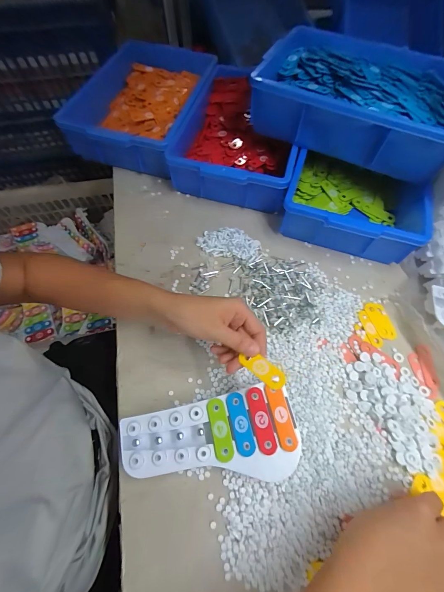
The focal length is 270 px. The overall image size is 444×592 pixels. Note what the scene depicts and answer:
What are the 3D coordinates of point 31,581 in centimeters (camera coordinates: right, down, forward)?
(-18.8, 28.0, 28.4)

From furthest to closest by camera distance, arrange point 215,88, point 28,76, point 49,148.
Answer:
point 49,148 → point 28,76 → point 215,88

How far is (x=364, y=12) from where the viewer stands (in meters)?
0.64

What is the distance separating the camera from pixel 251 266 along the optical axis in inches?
19.61

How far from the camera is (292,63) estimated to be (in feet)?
1.68

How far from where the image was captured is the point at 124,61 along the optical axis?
642 millimetres

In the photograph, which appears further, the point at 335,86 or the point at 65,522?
the point at 335,86

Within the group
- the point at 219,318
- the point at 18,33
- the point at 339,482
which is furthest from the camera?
the point at 18,33

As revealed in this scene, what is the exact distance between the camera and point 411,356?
0.44 meters

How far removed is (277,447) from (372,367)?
0.639 feet

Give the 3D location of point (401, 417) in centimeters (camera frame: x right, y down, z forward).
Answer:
(25.6, 17.1, 37.9)

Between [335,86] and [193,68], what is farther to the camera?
[193,68]

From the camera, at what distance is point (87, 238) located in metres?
1.04

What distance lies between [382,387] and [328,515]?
0.18 m

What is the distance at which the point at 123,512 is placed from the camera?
35.1 cm

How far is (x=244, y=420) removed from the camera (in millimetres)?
363

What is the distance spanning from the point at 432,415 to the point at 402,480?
104 mm

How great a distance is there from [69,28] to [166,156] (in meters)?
0.58

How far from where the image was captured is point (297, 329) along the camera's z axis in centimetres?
44.1

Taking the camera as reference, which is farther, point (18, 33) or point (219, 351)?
point (18, 33)

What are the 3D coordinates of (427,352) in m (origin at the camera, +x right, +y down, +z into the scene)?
(0.342, 0.092, 0.436)

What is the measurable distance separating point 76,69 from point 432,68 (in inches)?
36.72

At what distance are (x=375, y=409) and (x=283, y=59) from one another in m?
0.65
